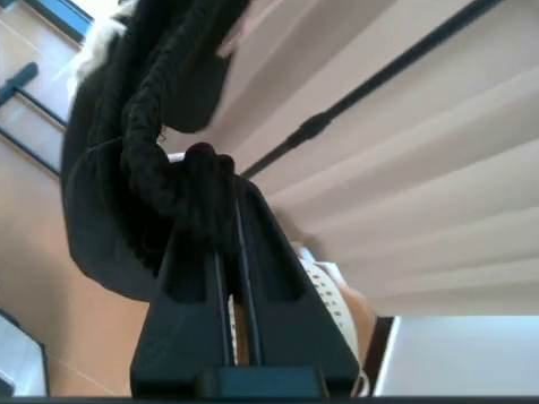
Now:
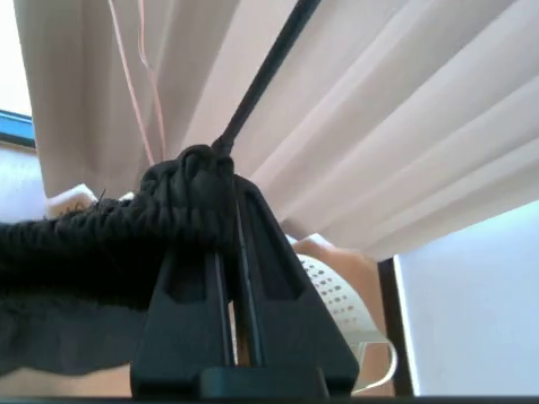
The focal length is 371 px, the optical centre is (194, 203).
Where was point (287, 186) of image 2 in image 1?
[332, 204]
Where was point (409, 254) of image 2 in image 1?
[410, 320]
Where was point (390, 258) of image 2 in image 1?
[391, 317]
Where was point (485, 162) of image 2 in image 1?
[527, 258]
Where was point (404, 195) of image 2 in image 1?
[435, 259]
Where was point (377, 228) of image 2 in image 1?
[393, 282]
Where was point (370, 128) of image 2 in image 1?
[438, 179]
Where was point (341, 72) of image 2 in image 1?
[438, 115]
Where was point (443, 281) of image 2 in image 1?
[433, 356]
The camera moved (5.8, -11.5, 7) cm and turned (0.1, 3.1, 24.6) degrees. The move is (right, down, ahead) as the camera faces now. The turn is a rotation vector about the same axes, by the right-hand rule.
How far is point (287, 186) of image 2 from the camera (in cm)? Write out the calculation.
In image 1: (332, 204)
Lens distortion: small
With the camera's turn undone = (332, 204) rotated by (-0.1, -3.1, -24.6) degrees = (298, 152)
Parallax in y = 152 - 186 = -34 px
Pixels from centre = 152 - 203 = -51 px
Depth = (focal length * move down - pixels from centre * move ahead) / parallax = (371 * (-11.5) - (-51) * 7) / (-34) = (-4266.5 - (-357)) / (-34) = -3909.5 / (-34) = 115.0 cm
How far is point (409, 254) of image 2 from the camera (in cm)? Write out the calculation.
In image 1: (410, 320)
Lens distortion: small
With the camera's turn undone = (410, 320) rotated by (-0.1, -3.1, -24.6) degrees = (412, 224)
Parallax in y = 224 - 254 = -30 px
Pixels from centre = 224 - 203 = 21 px
Depth = (focal length * move down - pixels from centre * move ahead) / parallax = (371 * (-11.5) - 21 * 7) / (-30) = (-4266.5 - 147) / (-30) = -4413.5 / (-30) = 147.1 cm
